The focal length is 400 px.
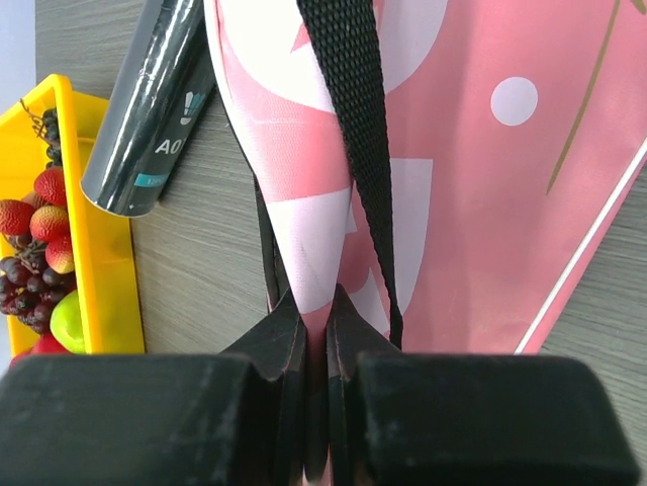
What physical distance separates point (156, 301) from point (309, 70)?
0.378 meters

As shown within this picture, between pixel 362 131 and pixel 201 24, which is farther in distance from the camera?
pixel 201 24

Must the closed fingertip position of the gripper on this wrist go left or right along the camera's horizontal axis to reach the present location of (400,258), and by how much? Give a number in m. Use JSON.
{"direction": "right", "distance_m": 0.044}

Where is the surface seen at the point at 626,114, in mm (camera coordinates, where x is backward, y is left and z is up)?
(-169, -130, 55)

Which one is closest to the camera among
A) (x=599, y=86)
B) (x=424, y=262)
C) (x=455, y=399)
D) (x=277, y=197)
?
(x=455, y=399)

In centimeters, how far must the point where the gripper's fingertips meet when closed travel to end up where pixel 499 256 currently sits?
10.6

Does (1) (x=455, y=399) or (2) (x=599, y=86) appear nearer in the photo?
(1) (x=455, y=399)

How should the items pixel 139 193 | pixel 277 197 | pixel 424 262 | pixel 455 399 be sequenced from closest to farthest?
pixel 455 399 → pixel 277 197 → pixel 424 262 → pixel 139 193

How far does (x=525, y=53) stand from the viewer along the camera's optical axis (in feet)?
0.602

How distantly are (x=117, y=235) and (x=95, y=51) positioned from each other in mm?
217

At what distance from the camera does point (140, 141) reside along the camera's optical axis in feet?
1.034

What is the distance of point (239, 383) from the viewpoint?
40 millimetres

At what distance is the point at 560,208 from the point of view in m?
0.187

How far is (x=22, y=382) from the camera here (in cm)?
3.3

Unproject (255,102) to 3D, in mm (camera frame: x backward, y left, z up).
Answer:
(-94, 17, 33)

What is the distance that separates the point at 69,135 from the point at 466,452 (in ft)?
1.442

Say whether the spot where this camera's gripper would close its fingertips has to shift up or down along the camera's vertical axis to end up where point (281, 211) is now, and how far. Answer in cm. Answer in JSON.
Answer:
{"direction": "up", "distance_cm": 2.6}

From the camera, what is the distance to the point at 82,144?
38.1 cm

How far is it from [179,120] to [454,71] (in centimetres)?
21.6

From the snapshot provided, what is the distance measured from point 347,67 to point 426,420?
84mm

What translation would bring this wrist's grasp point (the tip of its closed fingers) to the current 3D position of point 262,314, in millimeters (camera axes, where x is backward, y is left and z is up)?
(-171, 48, -40)

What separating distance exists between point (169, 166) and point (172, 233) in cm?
7.1

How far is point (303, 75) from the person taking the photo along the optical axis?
0.092 metres

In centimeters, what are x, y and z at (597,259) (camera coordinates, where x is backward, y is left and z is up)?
(-18.3, -12.7, -0.8)

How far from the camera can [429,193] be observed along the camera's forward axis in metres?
0.211

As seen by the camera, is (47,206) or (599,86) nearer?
(599,86)

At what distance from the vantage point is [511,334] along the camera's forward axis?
201mm
